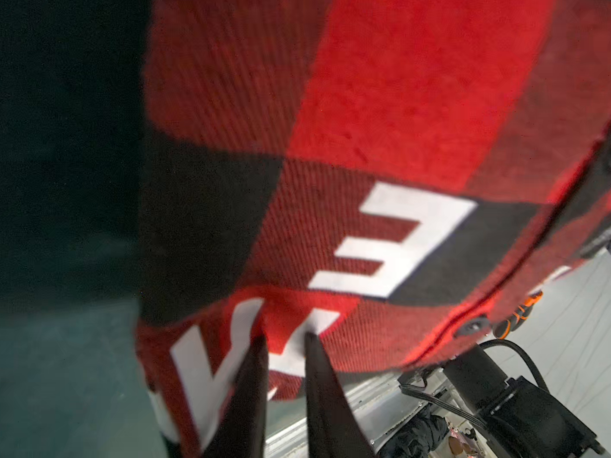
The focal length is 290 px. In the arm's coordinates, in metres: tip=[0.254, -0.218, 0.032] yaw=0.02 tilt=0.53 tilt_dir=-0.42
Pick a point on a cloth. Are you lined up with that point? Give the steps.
Cloth: pixel (415, 110)
Going straight down, the gripper lands at: (278, 346)
Error right in the picture ≈ 0.027 m
Error up in the picture ≈ 0.076 m
Picture right, in the arm's axes = (cos(yaw), sin(yaw)) = (cos(0.02), sin(0.02)) = (1.000, 0.020)
Picture up, in the arm's axes = (-sin(yaw), cos(yaw)) = (-0.020, 1.000)
Move = error right × picture right + error up × picture up = 0.027 × (1.000, 0.020) + 0.076 × (-0.020, 1.000) = (0.025, 0.077) m
Target = tip + move = (0.254, -0.218) + (0.025, 0.077) = (0.279, -0.141) m
Distance to move = √(0.025² + 0.077²) = 0.081 m
Lined up (within 0.02 m)? 0.081 ≥ 0.02, so no
